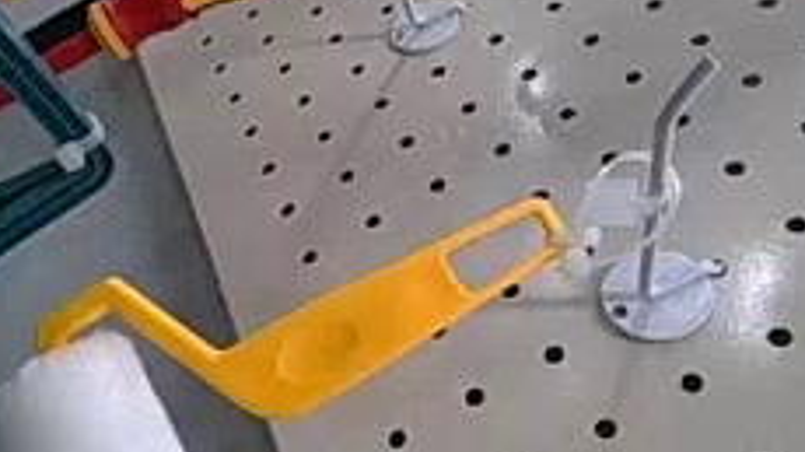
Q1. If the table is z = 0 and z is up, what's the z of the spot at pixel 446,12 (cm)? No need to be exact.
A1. 3

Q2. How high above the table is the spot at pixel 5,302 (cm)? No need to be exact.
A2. 0

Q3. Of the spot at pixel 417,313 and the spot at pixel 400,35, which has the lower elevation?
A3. spot at pixel 400,35

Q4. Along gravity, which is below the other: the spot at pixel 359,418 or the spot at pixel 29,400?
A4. spot at pixel 359,418

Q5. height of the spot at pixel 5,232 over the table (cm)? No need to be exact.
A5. 11

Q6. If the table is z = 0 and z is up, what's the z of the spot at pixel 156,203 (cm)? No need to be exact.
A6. 0

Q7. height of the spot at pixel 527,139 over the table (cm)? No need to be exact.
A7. 3

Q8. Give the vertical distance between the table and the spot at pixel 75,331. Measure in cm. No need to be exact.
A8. 12

